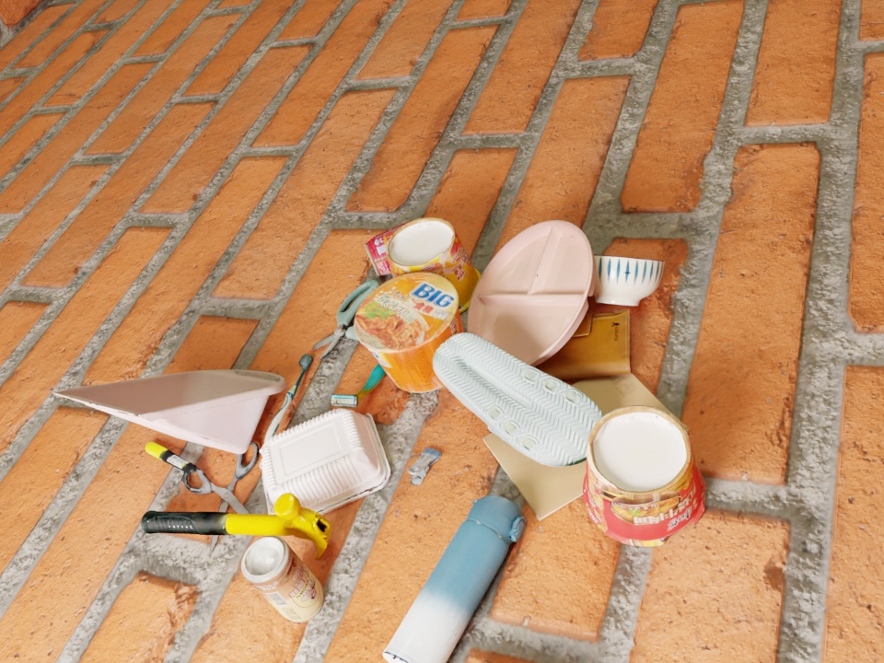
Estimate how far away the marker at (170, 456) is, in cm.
123.6
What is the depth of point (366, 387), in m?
1.19
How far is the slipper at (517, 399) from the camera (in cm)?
107.2
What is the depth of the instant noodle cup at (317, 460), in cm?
113.0
